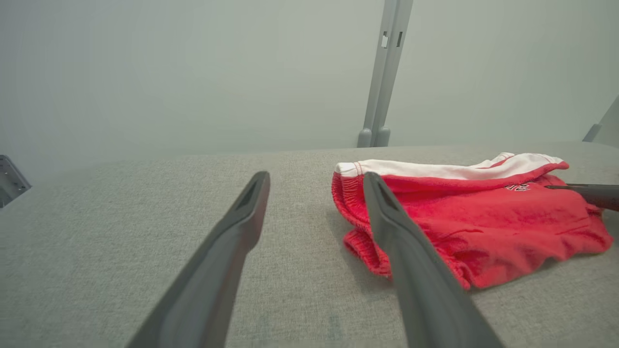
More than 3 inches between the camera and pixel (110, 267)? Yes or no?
Yes.
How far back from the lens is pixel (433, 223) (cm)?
About 20.3 centimeters.
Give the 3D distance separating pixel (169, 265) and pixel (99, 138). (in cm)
About 60.3 centimeters.
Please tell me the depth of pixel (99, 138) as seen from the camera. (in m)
About 0.590 meters.
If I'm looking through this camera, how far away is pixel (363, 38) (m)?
About 0.558 meters.
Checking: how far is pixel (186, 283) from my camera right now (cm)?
About 5.8 centimeters.
